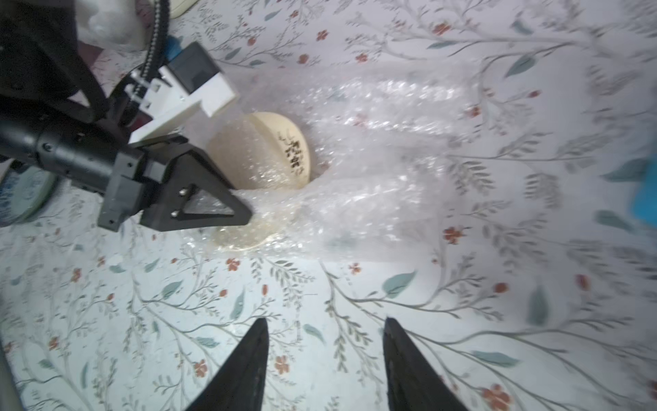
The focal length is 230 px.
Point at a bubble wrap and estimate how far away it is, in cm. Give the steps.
Location: (379, 117)
Edge pixels: (327, 258), (334, 67)
Apparent size = sqrt((334 - 327)^2 + (258 - 67)^2) = 191 px
Real size: about 21.6 cm
Depth = focal length * real size / apparent size = 230 * 21.6 / 191 = 26.0 cm
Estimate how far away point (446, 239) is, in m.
0.195
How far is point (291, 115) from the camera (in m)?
0.287
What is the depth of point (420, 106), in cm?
23.7
